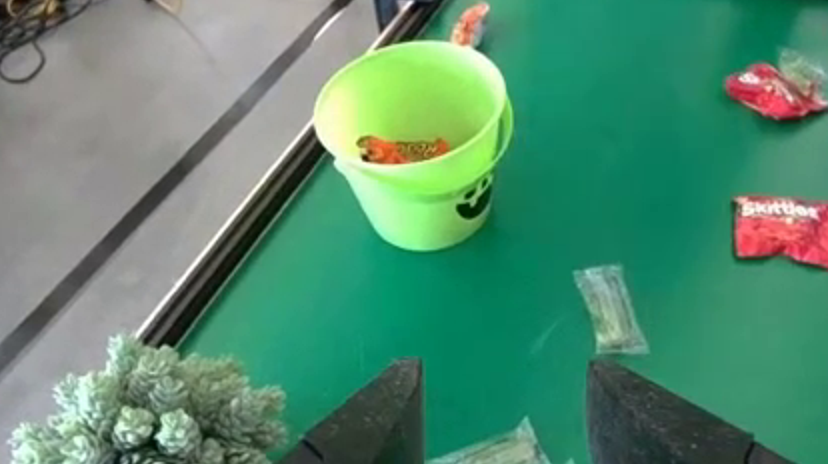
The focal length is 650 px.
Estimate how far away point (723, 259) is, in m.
0.508
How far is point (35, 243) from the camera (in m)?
1.828
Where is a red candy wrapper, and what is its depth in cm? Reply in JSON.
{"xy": [787, 227], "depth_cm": 50.9}
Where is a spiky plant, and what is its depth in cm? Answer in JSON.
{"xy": [165, 429], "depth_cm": 32.5}
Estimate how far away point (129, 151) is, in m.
2.024
